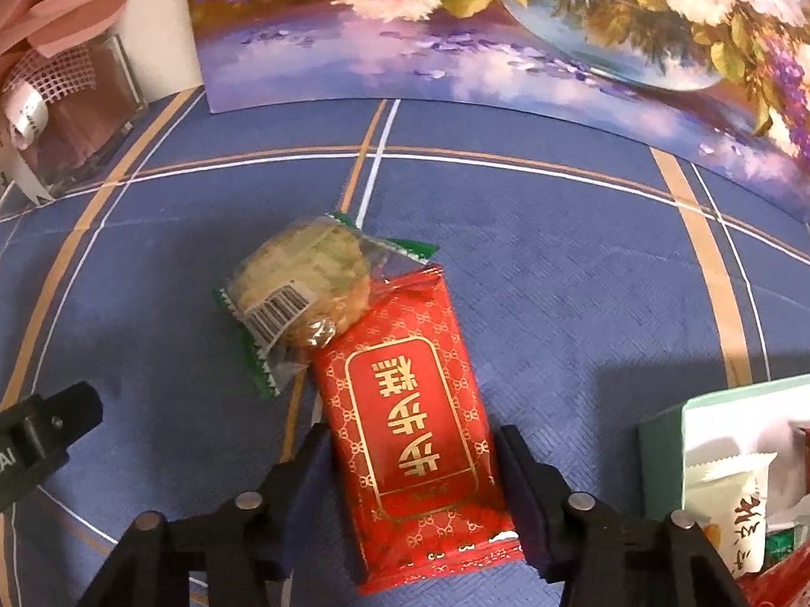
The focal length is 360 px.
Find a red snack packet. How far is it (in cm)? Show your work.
Pixel: (402, 405)
Edges: (337, 448), (483, 410)
Size in the image = √((483 − 337)² + (448 − 410)²) = 151 px
True size ≈ 5.0 cm
Depth = focal length × true size ÷ size in the image = 360 × 5.0 ÷ 151 = 11.9 cm
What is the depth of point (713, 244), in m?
0.16
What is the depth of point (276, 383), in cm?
11.7
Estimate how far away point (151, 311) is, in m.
0.15
